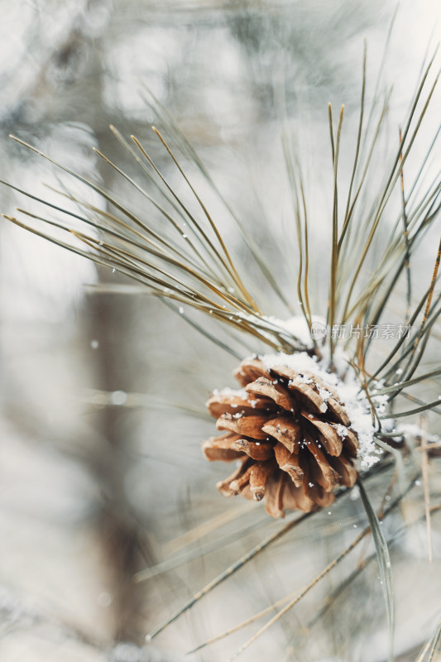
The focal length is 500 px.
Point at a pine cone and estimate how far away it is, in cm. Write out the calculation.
Pixel: (282, 438)
Edge pixels: (234, 373), (333, 499)
Apparent size = sqrt((333 - 234)^2 + (499 - 373)^2) = 160 px
Real size ≈ 6.0 cm
Distance = focal length * real size / apparent size = 500 * 6.0 / 160 = 18.8 cm
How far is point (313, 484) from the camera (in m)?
0.188
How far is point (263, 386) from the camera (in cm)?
18.1
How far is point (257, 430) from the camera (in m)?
0.187
